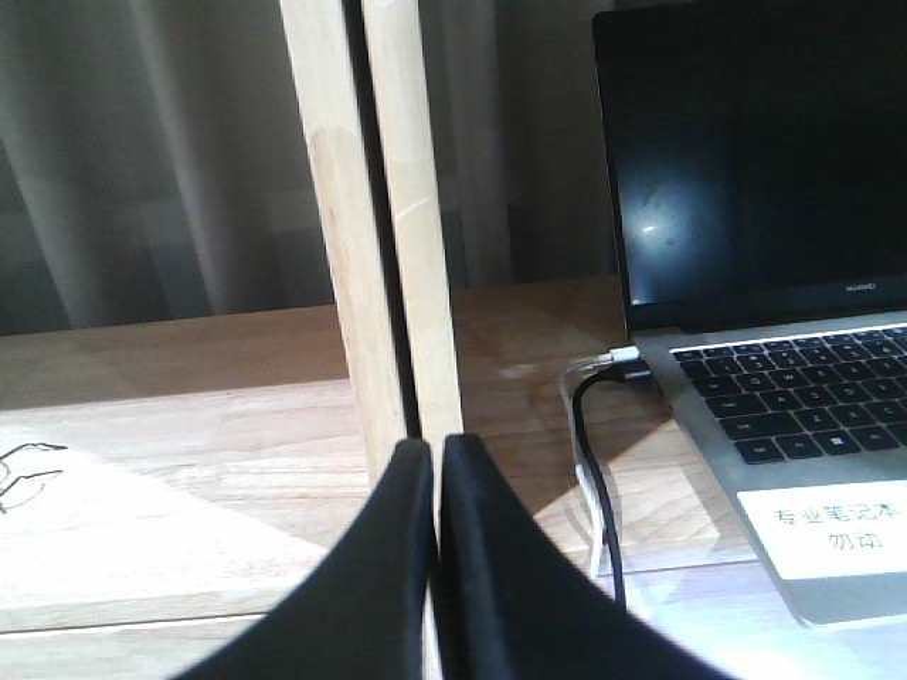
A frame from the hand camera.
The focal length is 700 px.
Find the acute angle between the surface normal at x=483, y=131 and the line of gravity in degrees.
86 degrees
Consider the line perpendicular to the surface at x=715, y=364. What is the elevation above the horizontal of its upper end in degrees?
88 degrees
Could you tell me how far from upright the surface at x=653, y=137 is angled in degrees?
24 degrees
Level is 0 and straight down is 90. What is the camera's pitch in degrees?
26 degrees
